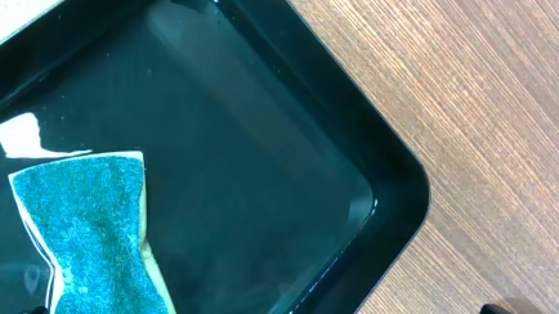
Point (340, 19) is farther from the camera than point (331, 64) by 5.5 centimeters.
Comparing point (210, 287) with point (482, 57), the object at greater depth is point (482, 57).
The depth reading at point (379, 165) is 24.0 centimeters.
